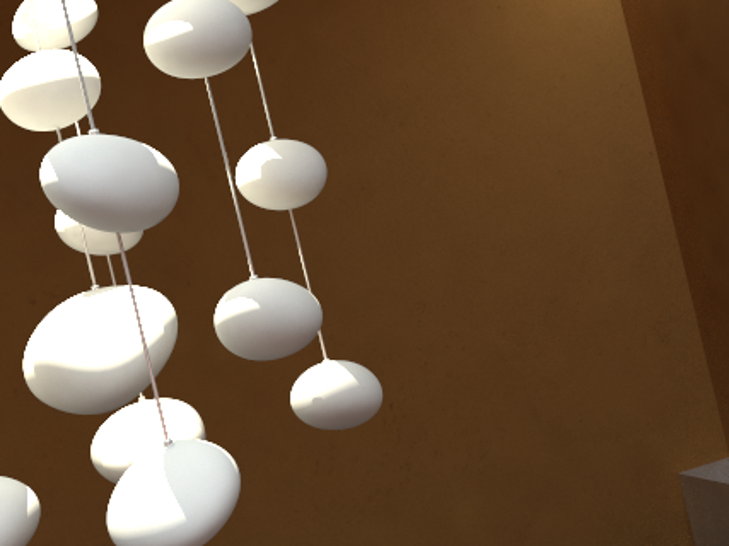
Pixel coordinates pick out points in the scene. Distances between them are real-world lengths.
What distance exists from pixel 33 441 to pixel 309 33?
1887 mm

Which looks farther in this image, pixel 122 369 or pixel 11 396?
pixel 11 396

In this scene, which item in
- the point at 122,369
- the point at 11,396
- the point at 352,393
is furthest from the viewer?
the point at 11,396

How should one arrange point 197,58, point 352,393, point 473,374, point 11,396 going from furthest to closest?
point 473,374 → point 11,396 → point 352,393 → point 197,58

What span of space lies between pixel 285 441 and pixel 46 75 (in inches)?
192

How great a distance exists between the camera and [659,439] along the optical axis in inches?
250

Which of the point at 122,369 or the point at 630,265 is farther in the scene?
the point at 630,265

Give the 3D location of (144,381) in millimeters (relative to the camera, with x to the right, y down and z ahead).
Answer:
(-166, 82, 1186)

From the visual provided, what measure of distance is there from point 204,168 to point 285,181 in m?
4.75

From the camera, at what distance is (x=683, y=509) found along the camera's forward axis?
6363 mm

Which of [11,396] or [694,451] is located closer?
[11,396]

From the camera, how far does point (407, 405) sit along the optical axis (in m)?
6.11

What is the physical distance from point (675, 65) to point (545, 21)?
611 mm

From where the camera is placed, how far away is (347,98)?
6.10 meters

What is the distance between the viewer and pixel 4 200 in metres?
5.80

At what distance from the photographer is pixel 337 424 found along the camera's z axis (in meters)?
1.29

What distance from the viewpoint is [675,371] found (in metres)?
6.38

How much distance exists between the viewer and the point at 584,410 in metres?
6.28

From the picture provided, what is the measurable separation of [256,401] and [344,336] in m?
0.42

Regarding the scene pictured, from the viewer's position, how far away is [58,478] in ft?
19.1

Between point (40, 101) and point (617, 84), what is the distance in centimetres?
538

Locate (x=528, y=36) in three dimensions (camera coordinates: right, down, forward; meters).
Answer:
(0.69, -0.99, 6.29)

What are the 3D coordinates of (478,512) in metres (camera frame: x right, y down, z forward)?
(0.47, 0.97, 6.16)
